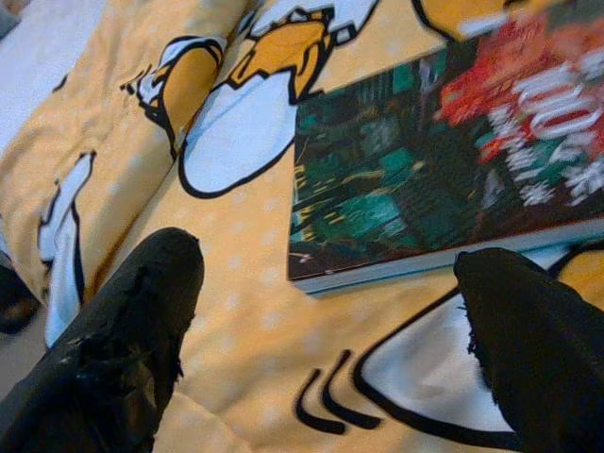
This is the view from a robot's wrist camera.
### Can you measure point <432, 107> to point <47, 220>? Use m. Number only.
0.325

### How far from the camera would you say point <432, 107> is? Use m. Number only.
0.207

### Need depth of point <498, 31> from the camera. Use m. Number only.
0.213

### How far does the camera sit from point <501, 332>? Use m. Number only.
0.080

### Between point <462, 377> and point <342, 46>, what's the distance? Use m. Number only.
0.229

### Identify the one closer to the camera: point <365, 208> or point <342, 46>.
point <365, 208>

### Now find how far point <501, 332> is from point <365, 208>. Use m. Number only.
0.118

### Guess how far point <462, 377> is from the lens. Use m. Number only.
0.147

